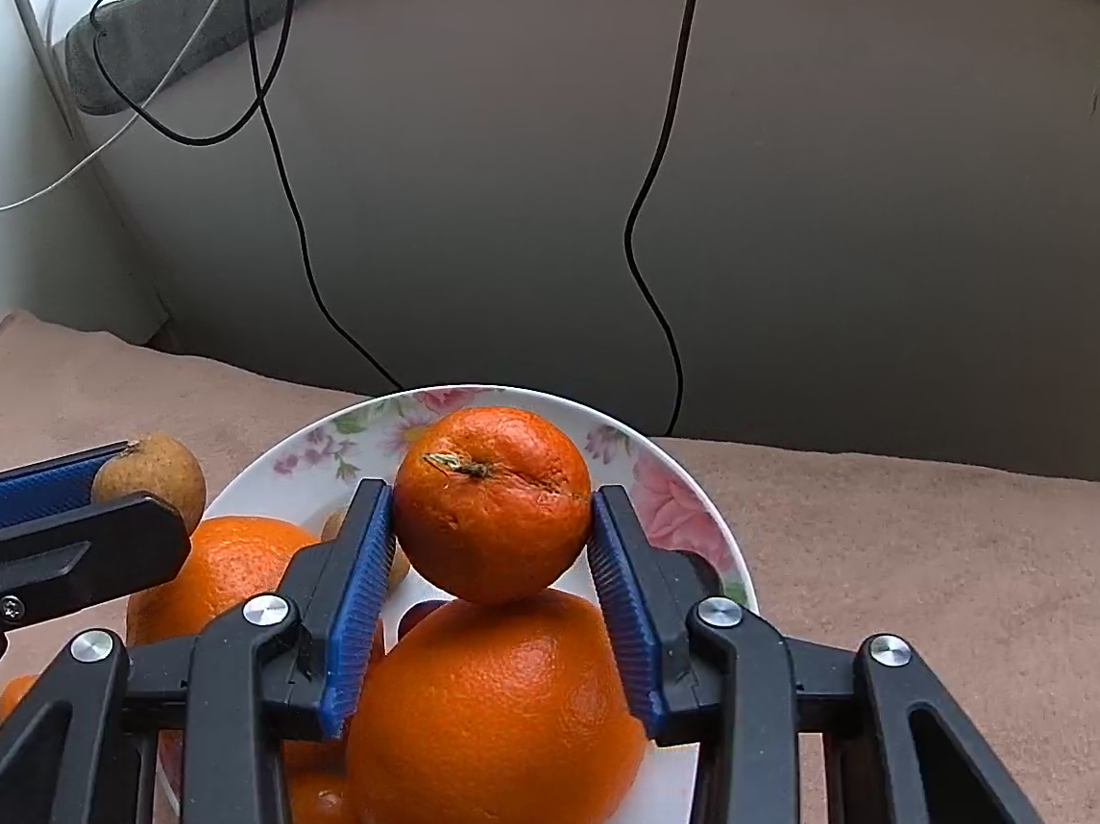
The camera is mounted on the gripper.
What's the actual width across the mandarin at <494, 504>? The physical width of the mandarin at <494, 504> comes out to 1.5 in.
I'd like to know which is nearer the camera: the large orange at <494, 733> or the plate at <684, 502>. In this photo, of the large orange at <494, 733> and the plate at <684, 502>, the one closer to the camera is the large orange.
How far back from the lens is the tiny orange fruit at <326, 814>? The camera sees the tiny orange fruit at <326, 814> at a depth of 4.2 in.
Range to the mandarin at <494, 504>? In camera coordinates, the mandarin at <494, 504> has a depth of 4.1 in.
